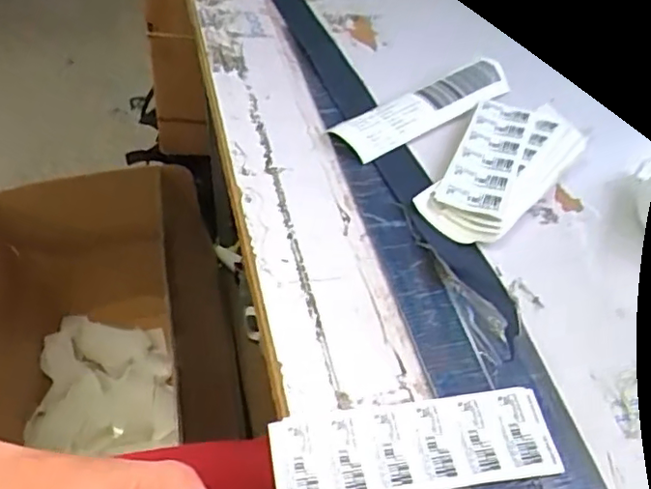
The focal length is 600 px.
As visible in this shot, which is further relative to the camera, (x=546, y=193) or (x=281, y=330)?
(x=546, y=193)

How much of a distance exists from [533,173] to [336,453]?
288 millimetres

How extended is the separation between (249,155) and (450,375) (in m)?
0.248

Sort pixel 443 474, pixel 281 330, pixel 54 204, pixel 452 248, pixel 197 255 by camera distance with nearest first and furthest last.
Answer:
pixel 443 474 → pixel 281 330 → pixel 452 248 → pixel 54 204 → pixel 197 255

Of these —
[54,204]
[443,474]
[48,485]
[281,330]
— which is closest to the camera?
[48,485]

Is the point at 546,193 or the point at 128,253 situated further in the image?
the point at 128,253

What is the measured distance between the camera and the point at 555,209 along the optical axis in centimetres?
48.5

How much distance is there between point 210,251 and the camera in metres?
1.123

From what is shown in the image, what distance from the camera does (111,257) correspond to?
3.481ft

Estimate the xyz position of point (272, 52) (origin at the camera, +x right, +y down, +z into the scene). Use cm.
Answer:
(-5.4, -19.6, 61.4)

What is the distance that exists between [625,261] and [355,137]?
0.772 feet

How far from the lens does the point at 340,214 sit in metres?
0.466

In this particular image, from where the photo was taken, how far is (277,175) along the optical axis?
499 millimetres

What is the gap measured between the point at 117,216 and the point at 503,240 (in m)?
0.743

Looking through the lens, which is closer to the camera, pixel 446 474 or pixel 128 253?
pixel 446 474

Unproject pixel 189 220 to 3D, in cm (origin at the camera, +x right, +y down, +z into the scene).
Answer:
(-24.6, -4.3, 108.6)

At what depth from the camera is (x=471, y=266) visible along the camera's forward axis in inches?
17.47

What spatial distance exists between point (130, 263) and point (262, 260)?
2.326 ft

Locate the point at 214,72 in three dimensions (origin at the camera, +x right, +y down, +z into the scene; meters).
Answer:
(-0.110, -0.171, 0.598)

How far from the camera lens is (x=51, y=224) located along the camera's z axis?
1012 mm

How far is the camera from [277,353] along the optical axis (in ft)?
1.253

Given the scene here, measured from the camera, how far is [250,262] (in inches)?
17.13

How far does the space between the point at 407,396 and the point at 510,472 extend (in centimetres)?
7.1
